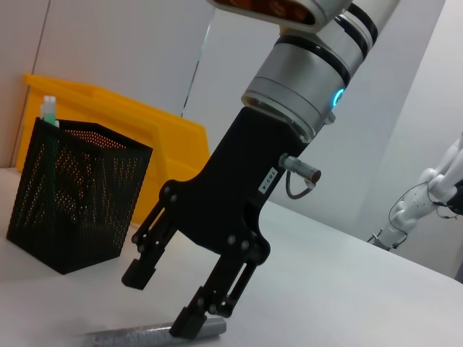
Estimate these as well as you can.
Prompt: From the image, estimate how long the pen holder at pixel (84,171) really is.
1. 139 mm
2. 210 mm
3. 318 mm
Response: 1

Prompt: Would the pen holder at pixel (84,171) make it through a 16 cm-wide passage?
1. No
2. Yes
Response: 2

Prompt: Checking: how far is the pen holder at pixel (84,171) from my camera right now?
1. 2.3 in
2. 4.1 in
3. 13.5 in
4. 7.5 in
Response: 3

